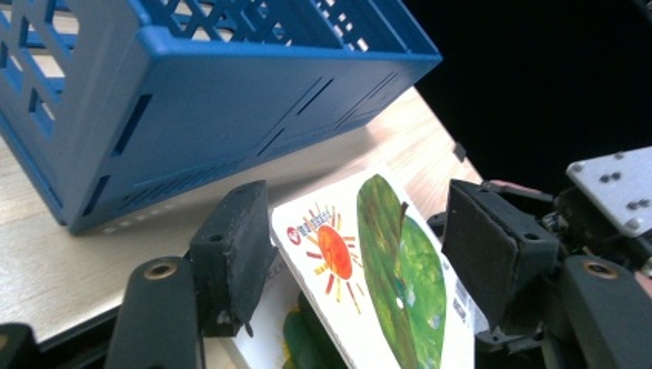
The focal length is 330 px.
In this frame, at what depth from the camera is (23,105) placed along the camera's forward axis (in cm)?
10.6

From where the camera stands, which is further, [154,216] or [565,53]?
[565,53]

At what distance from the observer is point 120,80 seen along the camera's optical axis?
71 mm

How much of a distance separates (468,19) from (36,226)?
2.353ft

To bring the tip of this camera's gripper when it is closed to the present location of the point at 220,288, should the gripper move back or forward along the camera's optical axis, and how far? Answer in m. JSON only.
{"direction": "back", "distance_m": 0.045}

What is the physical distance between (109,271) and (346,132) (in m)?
0.204

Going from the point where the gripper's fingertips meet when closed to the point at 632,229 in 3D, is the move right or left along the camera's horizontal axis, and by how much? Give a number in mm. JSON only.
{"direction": "right", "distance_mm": 163}

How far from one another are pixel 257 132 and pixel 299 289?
0.079 meters

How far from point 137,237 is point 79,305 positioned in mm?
30

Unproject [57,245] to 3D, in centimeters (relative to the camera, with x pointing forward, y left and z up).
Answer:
(11.6, 9.4, -2.1)

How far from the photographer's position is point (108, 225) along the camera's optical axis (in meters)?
0.128

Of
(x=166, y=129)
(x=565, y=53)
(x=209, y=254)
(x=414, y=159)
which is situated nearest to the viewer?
(x=209, y=254)

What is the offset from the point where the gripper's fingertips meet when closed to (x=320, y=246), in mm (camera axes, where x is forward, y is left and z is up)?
(19, 12, -17)

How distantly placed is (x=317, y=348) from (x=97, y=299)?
3.45 inches

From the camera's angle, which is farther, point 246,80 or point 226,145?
point 226,145

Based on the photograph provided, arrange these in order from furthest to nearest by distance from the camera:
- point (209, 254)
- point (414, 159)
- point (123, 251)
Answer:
point (414, 159), point (123, 251), point (209, 254)

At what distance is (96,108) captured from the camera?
0.081 meters

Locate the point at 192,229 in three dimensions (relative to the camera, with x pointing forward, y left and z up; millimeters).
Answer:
(150, 60, -20)

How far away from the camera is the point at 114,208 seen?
0.120 m

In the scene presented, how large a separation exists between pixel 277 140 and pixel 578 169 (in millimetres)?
187

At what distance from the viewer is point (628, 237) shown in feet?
0.638

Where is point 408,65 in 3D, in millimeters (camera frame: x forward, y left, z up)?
(200, -49, 72)

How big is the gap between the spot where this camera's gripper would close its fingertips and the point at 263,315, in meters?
0.072

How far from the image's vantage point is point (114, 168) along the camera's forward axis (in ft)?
0.306

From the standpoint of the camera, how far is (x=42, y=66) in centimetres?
14.2

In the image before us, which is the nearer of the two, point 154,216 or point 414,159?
point 154,216

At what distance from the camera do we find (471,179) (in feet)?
1.445
